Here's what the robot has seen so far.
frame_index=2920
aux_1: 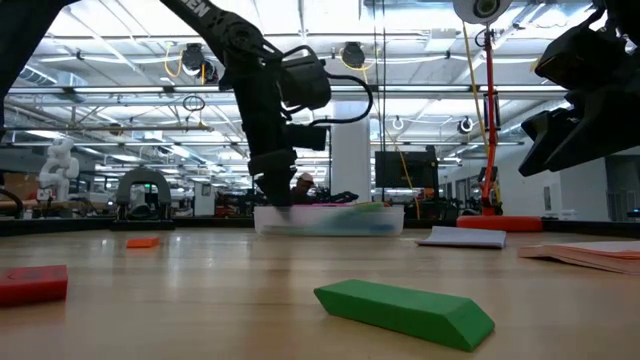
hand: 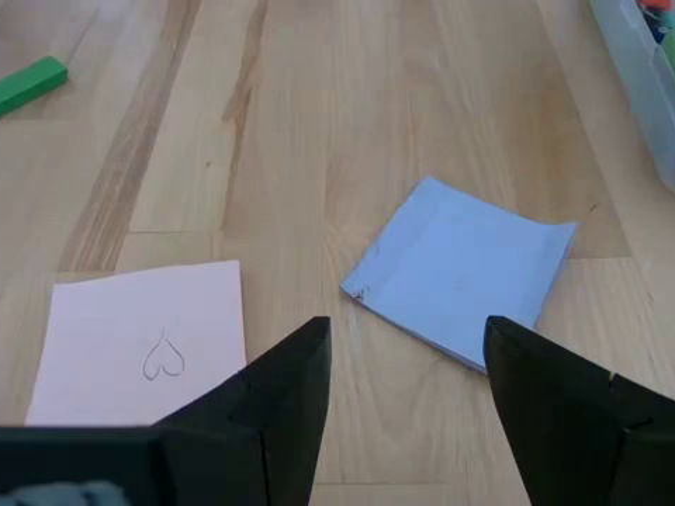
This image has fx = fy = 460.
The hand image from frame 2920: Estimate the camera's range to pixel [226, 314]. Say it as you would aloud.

Nineteen centimetres

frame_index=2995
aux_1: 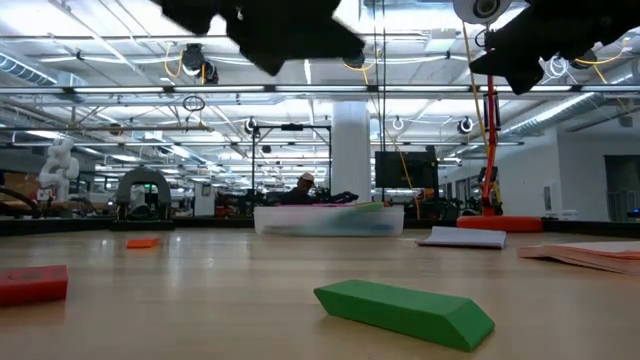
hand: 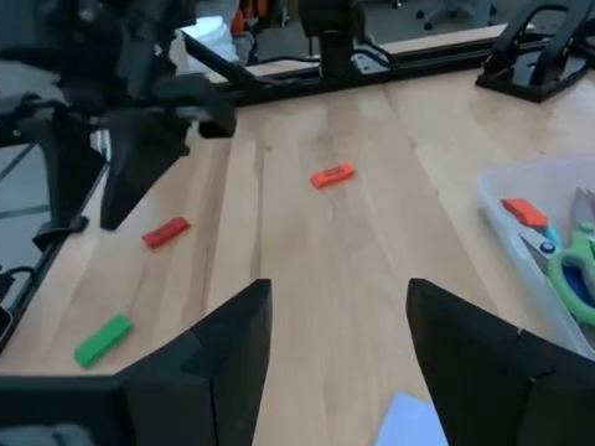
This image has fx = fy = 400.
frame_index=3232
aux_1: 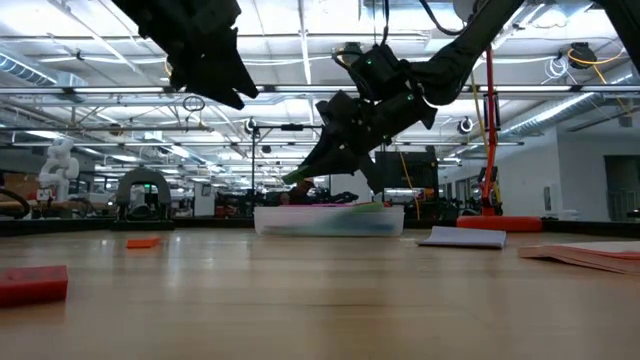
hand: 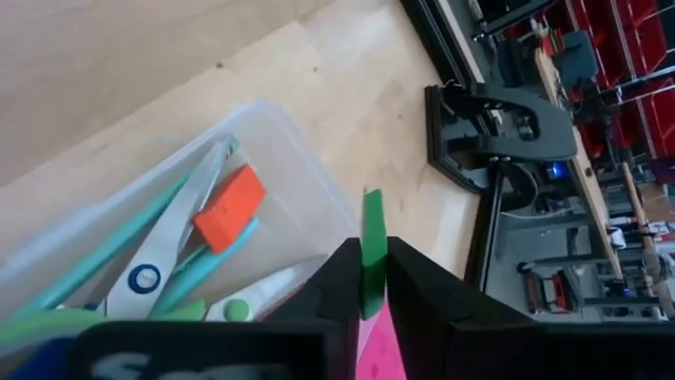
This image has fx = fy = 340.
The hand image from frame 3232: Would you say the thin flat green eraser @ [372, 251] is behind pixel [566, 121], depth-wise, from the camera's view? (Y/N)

N

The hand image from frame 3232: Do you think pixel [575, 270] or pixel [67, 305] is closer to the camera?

Pixel [67, 305]

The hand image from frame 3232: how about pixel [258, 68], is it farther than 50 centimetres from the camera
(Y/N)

N

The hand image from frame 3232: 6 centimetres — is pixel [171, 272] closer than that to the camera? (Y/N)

N

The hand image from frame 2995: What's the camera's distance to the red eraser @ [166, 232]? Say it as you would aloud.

Forty-three centimetres

